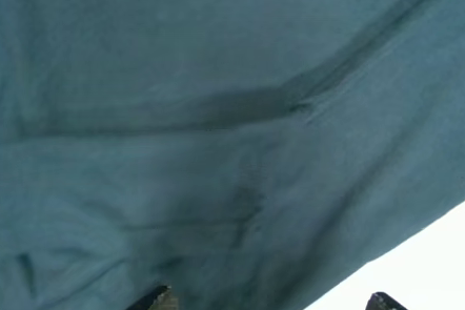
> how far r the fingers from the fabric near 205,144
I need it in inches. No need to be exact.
Estimated at 5 inches.
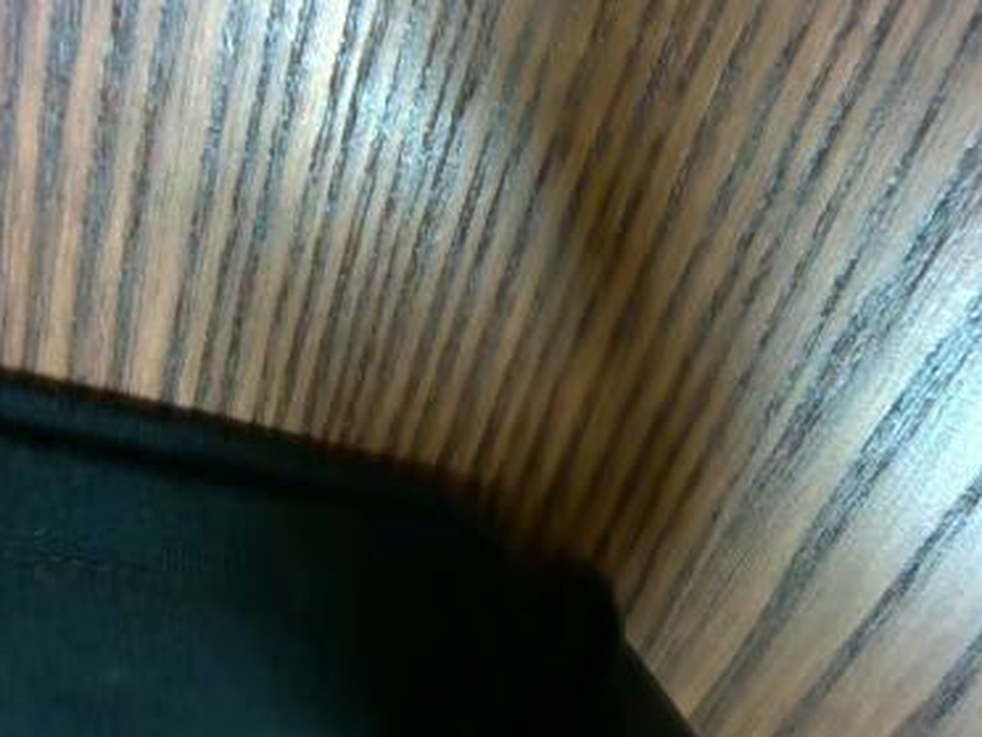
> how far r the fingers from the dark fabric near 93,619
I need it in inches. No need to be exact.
Estimated at 2 inches.
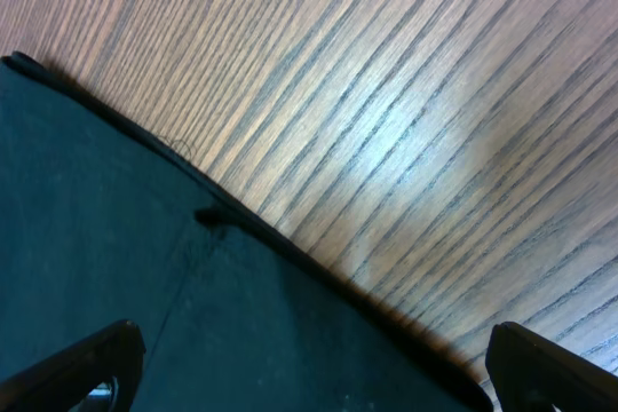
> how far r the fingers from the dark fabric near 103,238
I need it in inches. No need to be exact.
Estimated at 6 inches.
